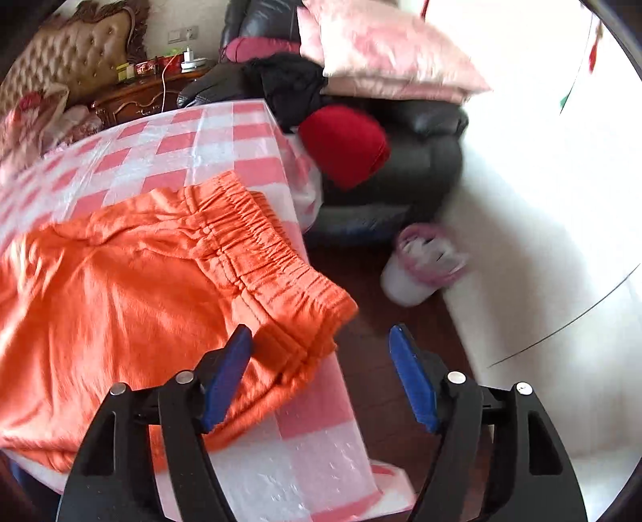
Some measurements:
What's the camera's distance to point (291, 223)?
about 21.5 centimeters
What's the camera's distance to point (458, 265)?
about 68.5 centimeters
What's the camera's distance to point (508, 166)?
about 53.0 centimeters
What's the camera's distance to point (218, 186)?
about 16.6 centimeters
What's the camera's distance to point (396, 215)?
about 78.7 centimeters
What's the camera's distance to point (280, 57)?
about 52.5 centimeters
